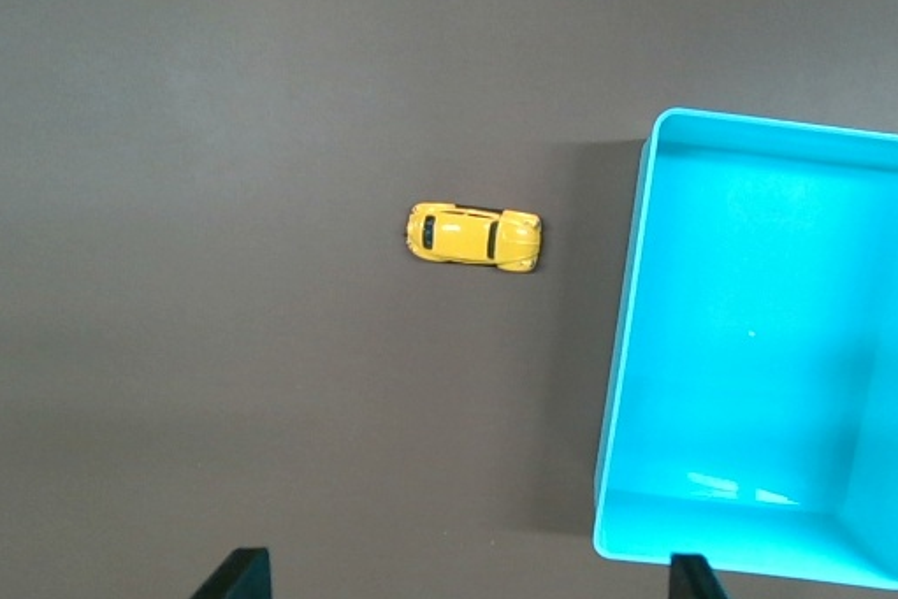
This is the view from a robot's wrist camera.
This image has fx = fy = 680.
Input: The car at (473,236) length?
Output: 109 millimetres
Input: Width across the car at (473,236), please.
Output: 44 millimetres
Input: How far is the car at (473,236) from me, looking through this camera?
Output: 530 millimetres
Input: Can you tell how far the bin at (622,353) is from the camera?
Output: 486 millimetres
